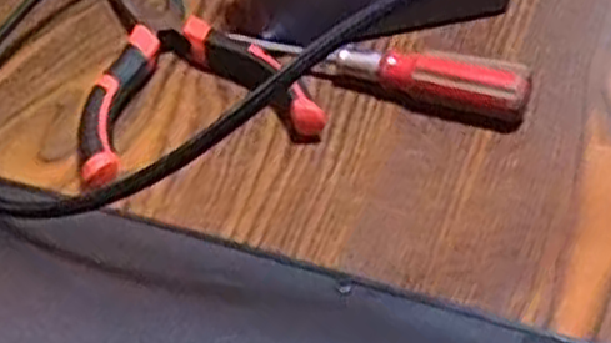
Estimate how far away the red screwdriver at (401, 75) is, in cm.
40.8
